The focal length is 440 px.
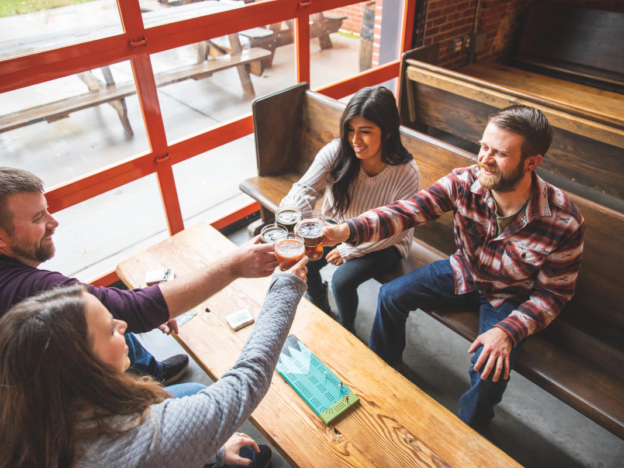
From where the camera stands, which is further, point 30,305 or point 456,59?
point 456,59

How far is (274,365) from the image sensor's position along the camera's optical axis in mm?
1334

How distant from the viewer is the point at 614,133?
282 centimetres

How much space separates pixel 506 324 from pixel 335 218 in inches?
42.4

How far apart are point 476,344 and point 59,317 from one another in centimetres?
159

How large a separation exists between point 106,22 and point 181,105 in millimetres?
1909

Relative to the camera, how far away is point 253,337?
134 centimetres

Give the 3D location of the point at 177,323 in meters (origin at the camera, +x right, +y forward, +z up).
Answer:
(-0.61, 1.96, -0.40)

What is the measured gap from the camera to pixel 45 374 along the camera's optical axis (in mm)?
924

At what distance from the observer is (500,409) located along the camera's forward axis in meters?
2.32

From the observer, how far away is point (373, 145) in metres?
2.19

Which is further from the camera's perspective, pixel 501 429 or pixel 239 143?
pixel 239 143

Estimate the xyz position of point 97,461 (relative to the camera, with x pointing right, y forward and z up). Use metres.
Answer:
(-0.48, 0.98, -0.51)

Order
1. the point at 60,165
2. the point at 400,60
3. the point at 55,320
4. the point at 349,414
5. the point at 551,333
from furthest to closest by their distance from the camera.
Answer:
the point at 400,60 > the point at 60,165 > the point at 551,333 > the point at 349,414 > the point at 55,320

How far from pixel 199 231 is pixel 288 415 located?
125 centimetres

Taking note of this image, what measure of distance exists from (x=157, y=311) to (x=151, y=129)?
149 centimetres

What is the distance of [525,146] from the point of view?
1760 millimetres

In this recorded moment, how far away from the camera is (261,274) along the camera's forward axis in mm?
1752

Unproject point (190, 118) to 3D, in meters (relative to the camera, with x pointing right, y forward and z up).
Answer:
(-1.17, 4.18, 1.11)

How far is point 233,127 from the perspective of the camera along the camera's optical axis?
3.15 meters

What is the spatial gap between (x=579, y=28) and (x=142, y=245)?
4.68 meters

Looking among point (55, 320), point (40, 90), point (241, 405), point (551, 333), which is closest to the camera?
point (55, 320)

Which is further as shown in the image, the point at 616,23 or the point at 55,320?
the point at 616,23
